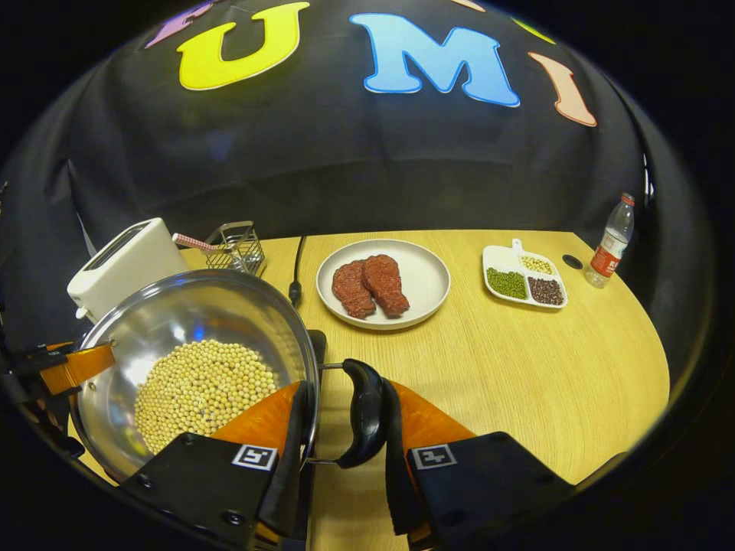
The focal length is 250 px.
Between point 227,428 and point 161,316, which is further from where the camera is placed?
point 161,316

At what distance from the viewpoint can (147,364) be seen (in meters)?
0.161

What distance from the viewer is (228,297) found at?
195 mm

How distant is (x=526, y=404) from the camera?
0.690ft

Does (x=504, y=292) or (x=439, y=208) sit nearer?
(x=504, y=292)

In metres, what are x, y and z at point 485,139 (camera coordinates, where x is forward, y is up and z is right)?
(0.421, 0.339, 0.271)

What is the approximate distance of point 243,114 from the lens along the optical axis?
0.361 metres

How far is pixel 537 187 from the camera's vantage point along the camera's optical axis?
480 mm

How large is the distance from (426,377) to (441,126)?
518 mm

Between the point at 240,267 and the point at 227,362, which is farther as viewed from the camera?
the point at 240,267

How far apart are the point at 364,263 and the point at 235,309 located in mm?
237

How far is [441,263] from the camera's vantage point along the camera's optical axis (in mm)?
396

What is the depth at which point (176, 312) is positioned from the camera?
0.194 m

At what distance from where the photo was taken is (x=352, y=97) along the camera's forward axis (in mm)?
366

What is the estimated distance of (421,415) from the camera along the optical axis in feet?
0.303

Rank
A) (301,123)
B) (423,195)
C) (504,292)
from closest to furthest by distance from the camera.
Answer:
1. (504,292)
2. (301,123)
3. (423,195)

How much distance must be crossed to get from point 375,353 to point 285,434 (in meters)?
0.233

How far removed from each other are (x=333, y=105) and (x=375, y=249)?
0.347 m

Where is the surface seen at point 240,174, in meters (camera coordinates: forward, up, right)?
(0.470, 0.270, -0.288)

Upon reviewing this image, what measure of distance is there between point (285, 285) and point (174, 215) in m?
0.411

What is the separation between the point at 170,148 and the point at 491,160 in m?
0.750

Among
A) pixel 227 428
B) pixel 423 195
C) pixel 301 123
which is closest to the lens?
pixel 227 428

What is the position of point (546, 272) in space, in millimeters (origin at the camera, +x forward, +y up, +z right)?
(385, 10, 348)
